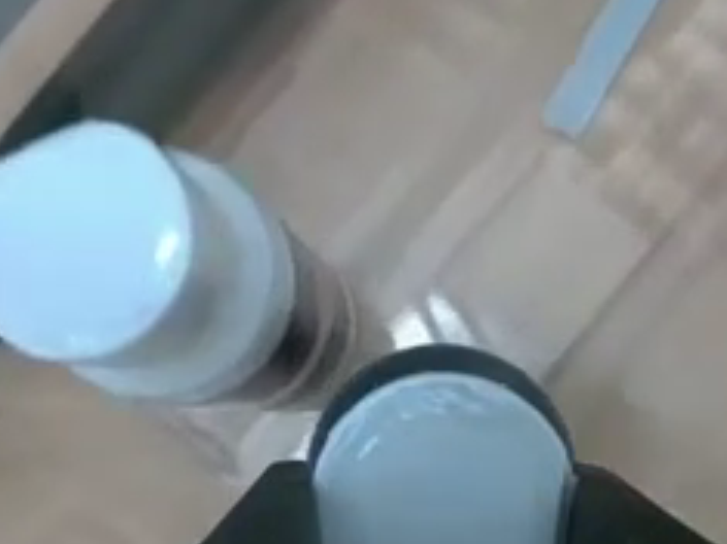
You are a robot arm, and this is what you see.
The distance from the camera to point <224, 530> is 0.08 metres.
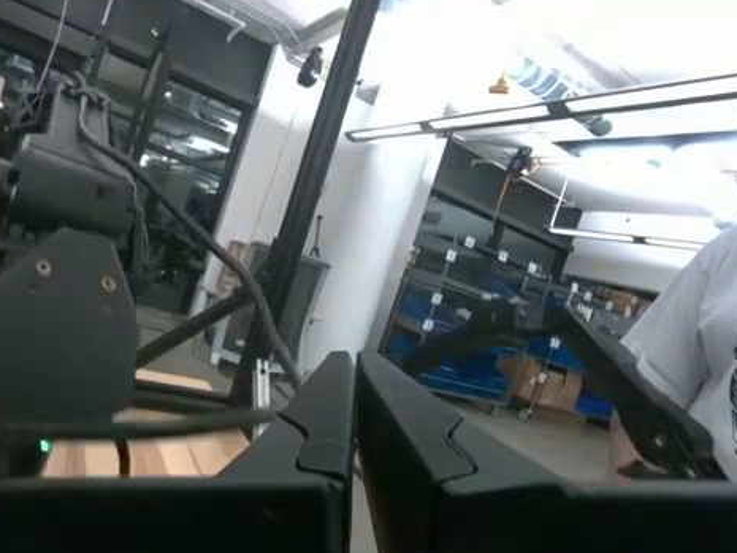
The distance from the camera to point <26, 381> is 0.17 metres.
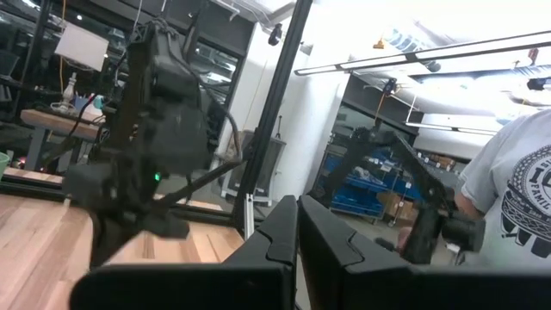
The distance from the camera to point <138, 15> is 3.52 metres.
